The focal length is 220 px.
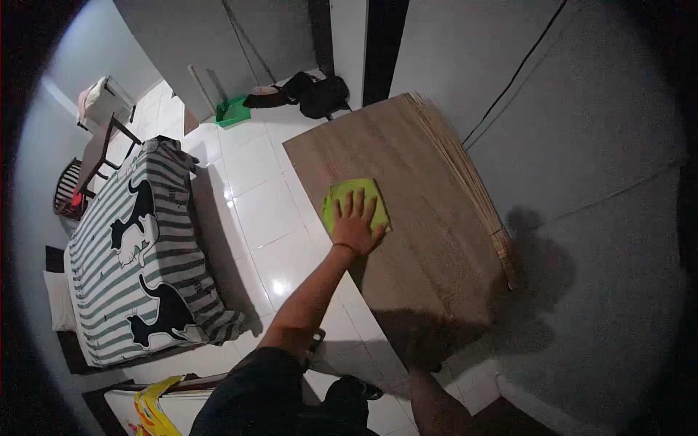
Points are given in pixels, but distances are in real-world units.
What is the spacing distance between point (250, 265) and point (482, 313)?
128.4 cm

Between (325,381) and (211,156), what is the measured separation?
187.6 cm

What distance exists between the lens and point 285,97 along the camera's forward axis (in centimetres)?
162.4

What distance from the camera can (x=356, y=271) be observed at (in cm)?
54.8

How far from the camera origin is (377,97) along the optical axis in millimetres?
1122

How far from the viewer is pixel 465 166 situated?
24.83 inches

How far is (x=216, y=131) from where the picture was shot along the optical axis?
165.3cm

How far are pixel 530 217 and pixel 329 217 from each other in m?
0.64

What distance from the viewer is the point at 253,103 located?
5.261 feet

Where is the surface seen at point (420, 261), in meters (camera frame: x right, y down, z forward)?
(0.175, 0.115, 0.557)

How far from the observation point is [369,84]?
1.07m

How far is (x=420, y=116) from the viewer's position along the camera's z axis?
2.235 feet

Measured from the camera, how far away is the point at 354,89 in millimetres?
1231

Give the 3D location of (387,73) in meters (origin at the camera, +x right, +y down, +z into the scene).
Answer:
(0.172, -0.723, 0.948)

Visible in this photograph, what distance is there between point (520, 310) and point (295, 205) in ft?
4.41

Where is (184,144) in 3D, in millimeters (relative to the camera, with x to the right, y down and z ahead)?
(-1601, -693, 1583)
